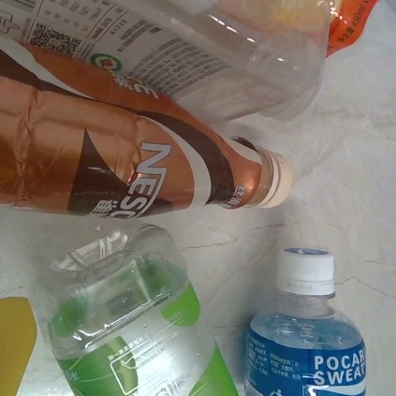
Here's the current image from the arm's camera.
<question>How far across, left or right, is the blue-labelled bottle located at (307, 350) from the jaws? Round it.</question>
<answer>4 cm right</answer>
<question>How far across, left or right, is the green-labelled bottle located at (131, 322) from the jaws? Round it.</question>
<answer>3 cm left</answer>
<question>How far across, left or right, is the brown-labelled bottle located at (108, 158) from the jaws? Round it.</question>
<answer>4 cm left</answer>
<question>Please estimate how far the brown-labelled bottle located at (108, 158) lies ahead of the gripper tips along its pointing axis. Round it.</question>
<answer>Approx. 4 cm</answer>
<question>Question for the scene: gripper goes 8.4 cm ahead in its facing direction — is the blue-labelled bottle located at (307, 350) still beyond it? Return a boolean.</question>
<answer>False</answer>
